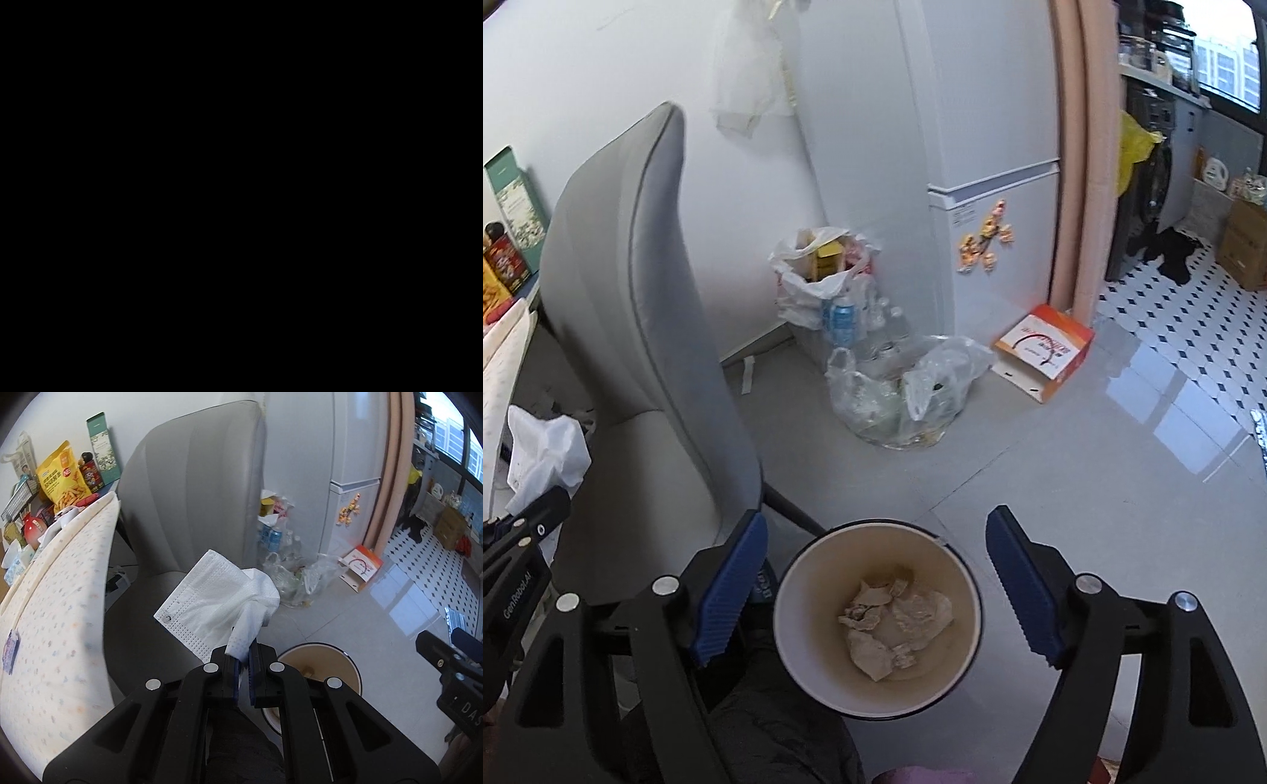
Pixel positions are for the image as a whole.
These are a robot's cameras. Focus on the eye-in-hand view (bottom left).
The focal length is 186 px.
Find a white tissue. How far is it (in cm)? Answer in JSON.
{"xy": [217, 603], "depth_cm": 11.9}
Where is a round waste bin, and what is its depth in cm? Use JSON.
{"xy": [329, 657], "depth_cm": 41.8}
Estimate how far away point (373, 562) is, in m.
0.92
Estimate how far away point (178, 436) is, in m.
0.32
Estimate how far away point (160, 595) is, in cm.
52.3
